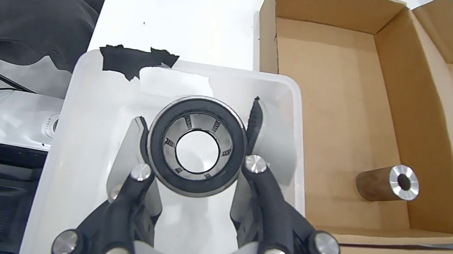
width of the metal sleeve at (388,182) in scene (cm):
4
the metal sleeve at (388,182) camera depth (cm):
22
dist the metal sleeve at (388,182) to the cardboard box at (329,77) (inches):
6
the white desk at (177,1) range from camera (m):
0.34
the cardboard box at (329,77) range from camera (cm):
32
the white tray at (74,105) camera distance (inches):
7
